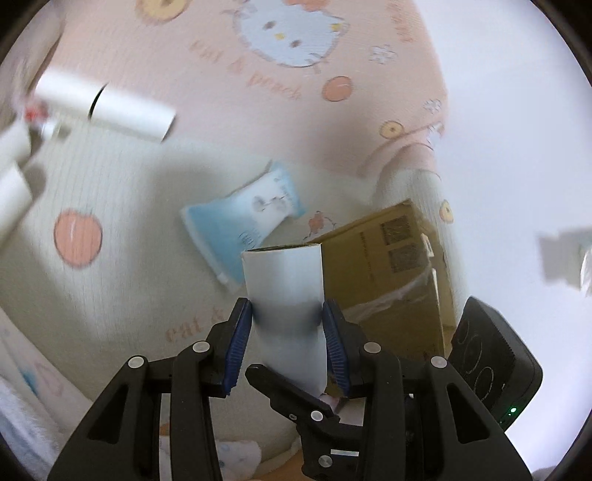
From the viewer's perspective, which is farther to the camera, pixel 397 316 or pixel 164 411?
pixel 397 316

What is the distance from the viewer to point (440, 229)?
48.2 centimetres

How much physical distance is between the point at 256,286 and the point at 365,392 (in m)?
0.074

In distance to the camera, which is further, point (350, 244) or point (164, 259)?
point (350, 244)

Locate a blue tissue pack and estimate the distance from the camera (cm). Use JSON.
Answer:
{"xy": [244, 218], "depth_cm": 26.2}

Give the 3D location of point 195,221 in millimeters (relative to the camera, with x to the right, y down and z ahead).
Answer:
(-107, -25, 231)

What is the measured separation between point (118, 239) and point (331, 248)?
26.3 cm

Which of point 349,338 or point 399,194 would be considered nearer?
point 349,338

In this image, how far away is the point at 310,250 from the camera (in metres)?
0.115

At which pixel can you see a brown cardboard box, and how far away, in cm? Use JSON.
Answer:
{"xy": [389, 266], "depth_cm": 25.4}

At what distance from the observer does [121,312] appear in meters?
0.156

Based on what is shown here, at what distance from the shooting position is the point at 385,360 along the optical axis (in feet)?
0.232

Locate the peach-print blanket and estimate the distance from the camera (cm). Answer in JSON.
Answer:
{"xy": [111, 192], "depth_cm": 17.2}

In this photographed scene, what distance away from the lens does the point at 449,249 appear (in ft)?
1.527

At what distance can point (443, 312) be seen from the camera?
0.442 metres

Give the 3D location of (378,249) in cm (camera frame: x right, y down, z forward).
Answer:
(10.2, 0.6, 26.4)

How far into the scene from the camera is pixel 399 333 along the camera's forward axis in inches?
9.41

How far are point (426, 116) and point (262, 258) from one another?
2.154 feet

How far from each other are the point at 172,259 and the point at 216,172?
0.441ft

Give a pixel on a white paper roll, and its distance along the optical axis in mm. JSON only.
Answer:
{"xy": [283, 292], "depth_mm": 112}

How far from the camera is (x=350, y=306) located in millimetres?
285
